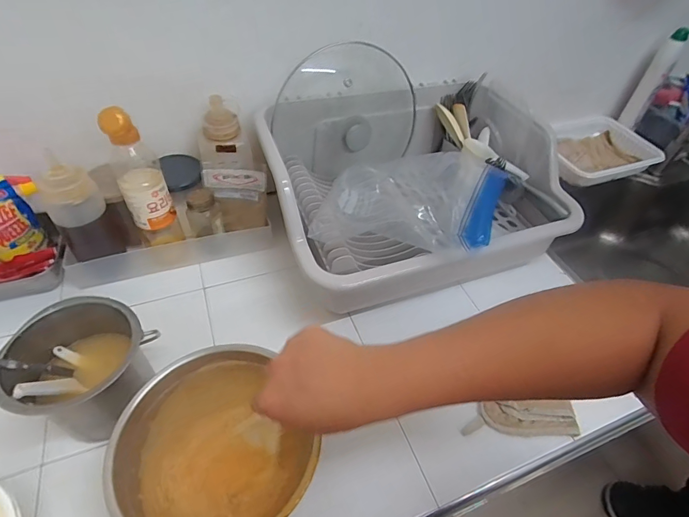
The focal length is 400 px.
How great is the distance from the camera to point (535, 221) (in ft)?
2.284

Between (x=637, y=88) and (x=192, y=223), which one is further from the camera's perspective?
(x=637, y=88)

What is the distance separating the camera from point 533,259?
694mm

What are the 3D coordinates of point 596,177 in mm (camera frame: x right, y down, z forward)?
(519, -167, 796)

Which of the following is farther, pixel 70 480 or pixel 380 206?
pixel 380 206

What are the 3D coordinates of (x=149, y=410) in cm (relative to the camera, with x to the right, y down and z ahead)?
(-19.9, 15.6, 41.3)

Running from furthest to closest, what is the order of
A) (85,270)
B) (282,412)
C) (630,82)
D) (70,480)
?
(630,82)
(85,270)
(70,480)
(282,412)

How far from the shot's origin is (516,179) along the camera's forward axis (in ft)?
2.214

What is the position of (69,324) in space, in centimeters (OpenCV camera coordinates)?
(-32.8, 8.0, 48.5)

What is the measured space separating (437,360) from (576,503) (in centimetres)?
127.6

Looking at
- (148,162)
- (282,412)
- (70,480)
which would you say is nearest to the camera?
(282,412)

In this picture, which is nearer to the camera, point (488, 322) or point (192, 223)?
point (488, 322)

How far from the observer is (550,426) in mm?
494

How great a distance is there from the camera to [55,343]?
18.62 inches

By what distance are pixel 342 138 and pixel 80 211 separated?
39.2cm

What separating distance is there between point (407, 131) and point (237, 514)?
636 millimetres

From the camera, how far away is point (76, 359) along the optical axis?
1.551 feet

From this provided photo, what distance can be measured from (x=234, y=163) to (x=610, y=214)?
2.918 feet

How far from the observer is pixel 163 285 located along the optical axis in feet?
2.075

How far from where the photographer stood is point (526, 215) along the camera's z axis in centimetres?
70.7

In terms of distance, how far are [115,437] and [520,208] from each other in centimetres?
68.5

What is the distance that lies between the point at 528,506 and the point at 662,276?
0.793 m

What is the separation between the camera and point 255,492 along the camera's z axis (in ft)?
1.333
